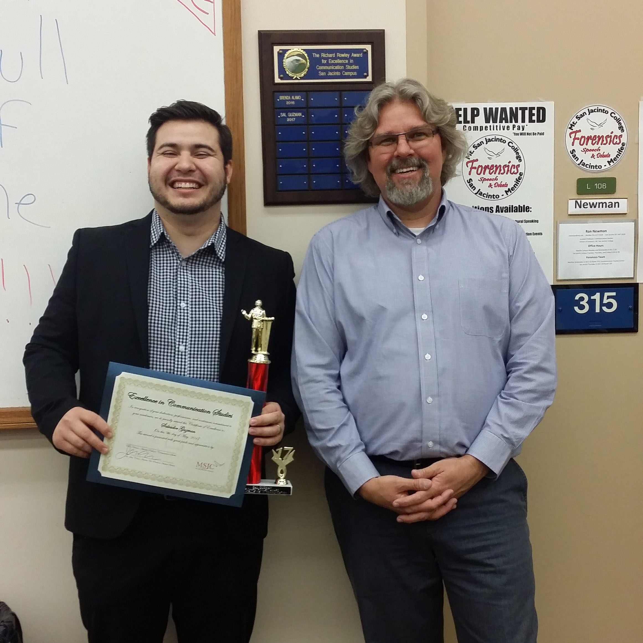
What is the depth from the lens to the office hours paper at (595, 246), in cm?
153.2
